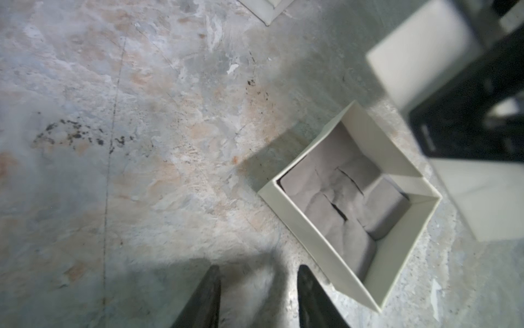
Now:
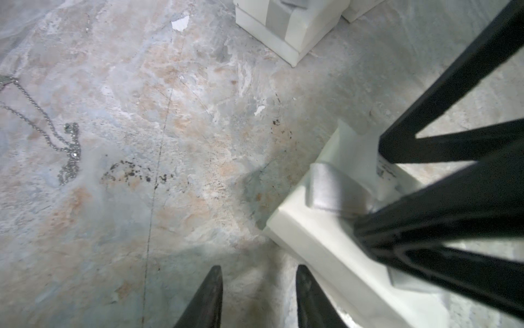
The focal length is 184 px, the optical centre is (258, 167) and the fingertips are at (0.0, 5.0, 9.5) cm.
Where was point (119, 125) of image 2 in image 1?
[54, 76]
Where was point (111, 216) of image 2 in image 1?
[51, 186]
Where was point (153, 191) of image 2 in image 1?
[107, 156]
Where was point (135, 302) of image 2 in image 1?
[93, 283]
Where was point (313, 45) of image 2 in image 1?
[288, 5]
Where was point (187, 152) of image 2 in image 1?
[149, 112]
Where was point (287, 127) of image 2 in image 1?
[263, 88]
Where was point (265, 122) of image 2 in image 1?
[239, 81]
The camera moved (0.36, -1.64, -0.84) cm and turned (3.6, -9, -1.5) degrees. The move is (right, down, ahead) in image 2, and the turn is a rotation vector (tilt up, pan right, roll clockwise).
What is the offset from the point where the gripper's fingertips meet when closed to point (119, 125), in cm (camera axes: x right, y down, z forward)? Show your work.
In image 1: (54, 76)
Lens distortion: small
Corrected for the turn = (54, 76) rotated by (-3.6, 9, 1.5) degrees = (115, 97)
Shift in y = 97 - 125 = -28 px
Pixels from centre = 97 - 167 = -70 px
Depth = (focal length * move down - pixels from centre * move ahead) / shift = (184 * (-1.64) - (-70) * (-0.84)) / (-28) = (-301.76 - 58.8) / (-28) = -360.56 / (-28) = 12.9 cm
Right of the camera ≈ -9.8 cm
Down from the camera ≈ -2.8 cm
From the fingertips = (right, down, depth) - fingertips = (-9.8, -2.8, 12.9) - (0.0, 5.0, 9.5) = (-9.8, -7.8, 3.4) cm
Would closing now pinch that exact spot? no
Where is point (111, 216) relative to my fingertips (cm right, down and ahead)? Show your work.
In image 1: (51, 186)
Lens distortion: small
Corrected for the turn = (51, 186) rotated by (-3.6, 9, 1.5) degrees = (105, 190)
Shift in y = 190 - 216 = -26 px
Pixels from centre = 190 - 167 = 23 px
Depth = (focal length * move down - pixels from centre * move ahead) / shift = (184 * (-1.64) - 23 * (-0.84)) / (-26) = (-301.76 - (-19.32)) / (-26) = -282.44 / (-26) = 10.9 cm
Right of the camera ≈ -8.7 cm
Down from the camera ≈ 2.7 cm
From the fingertips = (right, down, depth) - fingertips = (-8.7, 2.7, 10.9) - (0.0, 5.0, 9.5) = (-8.7, -2.3, 1.4) cm
Would closing now pinch that exact spot? no
